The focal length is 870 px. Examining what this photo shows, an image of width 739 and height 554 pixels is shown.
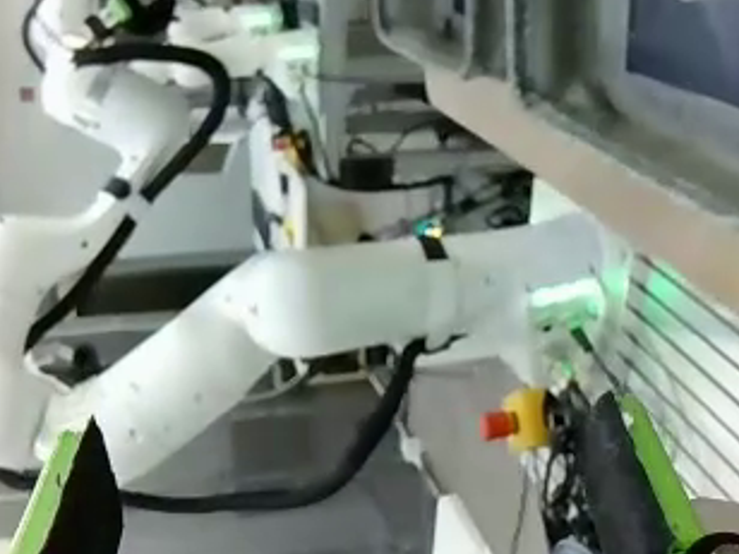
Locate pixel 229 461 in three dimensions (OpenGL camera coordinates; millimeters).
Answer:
(-707, -951, -4410)

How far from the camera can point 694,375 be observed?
78.6 cm

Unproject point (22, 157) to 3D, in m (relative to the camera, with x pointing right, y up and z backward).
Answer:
(-2.283, 0.768, -5.472)

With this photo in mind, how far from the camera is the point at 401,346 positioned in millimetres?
935

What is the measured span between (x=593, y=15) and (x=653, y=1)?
0.062m

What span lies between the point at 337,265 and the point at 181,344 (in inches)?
7.00

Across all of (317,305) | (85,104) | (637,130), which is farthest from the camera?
(85,104)

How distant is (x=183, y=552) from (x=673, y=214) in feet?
12.347

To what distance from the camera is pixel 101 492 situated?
0.135 m

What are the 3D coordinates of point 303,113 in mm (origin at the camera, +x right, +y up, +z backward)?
(-186, 460, -2463)

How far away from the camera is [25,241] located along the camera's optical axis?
88.8 cm

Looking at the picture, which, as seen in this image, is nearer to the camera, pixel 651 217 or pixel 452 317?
pixel 651 217

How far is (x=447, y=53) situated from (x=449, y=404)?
3191 millimetres

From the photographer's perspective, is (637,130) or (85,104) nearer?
(637,130)

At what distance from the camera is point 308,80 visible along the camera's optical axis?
234.4cm

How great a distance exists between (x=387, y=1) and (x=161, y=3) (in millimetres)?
239

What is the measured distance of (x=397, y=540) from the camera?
4.144 m

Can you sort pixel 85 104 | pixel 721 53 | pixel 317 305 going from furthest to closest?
pixel 85 104 → pixel 317 305 → pixel 721 53

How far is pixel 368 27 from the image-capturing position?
7.625ft

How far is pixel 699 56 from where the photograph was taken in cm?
50.2

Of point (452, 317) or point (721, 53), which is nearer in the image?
point (721, 53)

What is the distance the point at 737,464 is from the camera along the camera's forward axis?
0.725 meters

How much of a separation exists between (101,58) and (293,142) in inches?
67.21
